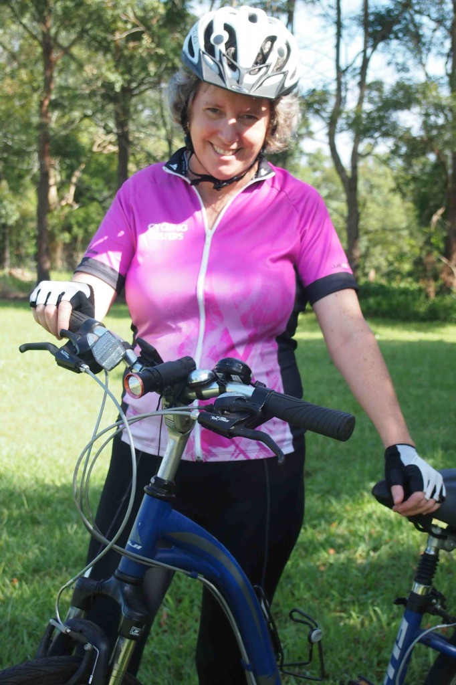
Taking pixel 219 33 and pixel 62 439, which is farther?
pixel 62 439

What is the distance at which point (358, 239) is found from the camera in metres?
24.2

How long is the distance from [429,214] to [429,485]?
25.1m

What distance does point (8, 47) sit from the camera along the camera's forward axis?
29.0 m

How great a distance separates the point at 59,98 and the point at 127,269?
24398 millimetres

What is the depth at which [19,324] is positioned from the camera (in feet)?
55.0

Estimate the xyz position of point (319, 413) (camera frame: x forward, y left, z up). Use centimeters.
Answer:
(147, -17, -13)

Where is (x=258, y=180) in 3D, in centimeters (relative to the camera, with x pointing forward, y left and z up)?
(229, -9, 47)

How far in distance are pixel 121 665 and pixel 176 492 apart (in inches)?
22.4

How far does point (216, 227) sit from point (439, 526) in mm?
1077

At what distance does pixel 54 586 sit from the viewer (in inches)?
155

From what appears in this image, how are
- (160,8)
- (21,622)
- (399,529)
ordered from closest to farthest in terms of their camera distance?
(21,622) < (399,529) < (160,8)

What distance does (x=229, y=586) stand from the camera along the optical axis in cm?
193

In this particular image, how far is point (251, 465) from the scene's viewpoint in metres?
2.22

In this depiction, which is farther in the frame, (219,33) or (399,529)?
(399,529)

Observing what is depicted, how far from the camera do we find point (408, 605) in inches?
91.7

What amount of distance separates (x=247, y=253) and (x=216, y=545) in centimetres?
81

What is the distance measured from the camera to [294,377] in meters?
2.31

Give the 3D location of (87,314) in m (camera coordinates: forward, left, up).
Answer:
(1.80, 0.32, 0.07)

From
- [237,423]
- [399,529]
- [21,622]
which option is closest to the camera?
[237,423]

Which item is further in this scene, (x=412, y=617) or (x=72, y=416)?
(x=72, y=416)

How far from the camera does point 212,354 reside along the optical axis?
2162 mm

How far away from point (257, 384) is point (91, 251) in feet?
2.81
